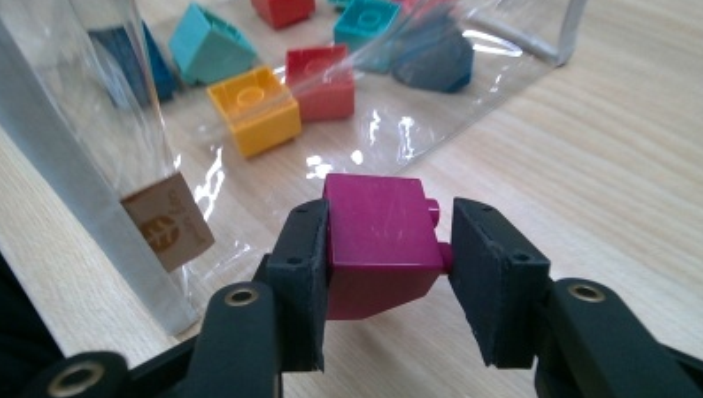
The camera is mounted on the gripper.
In this image, the depth of the spot at 142,236 is roughly 11.0 cm.
From the viewpoint of this photo, the magenta brick at 379,243 is 9.1 cm away.
In the real scene, the spot at 601,98 and the magenta brick at 379,243 are separated by 18.6 cm, point to point.
The distance from the camera to the spot at 293,199 exceeds that to the spot at 399,248 by 8.2 cm.
